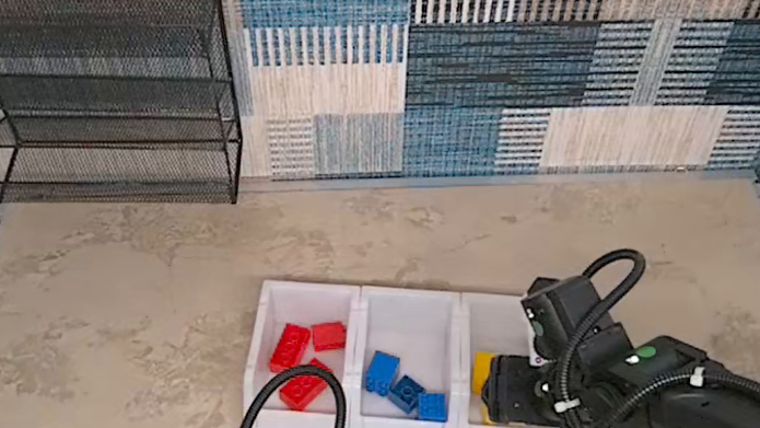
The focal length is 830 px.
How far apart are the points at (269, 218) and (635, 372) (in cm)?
66.3
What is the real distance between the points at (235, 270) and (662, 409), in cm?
66.1
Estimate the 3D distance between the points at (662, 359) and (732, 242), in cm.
59.1
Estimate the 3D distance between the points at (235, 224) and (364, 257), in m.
0.19
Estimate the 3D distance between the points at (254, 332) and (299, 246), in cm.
21.7
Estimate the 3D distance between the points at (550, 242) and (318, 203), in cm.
33.7
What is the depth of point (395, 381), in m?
0.99
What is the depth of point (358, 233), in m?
1.18
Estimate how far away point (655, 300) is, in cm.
111.0
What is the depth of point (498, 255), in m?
1.17
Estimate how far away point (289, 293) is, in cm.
101.3
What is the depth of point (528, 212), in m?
1.19
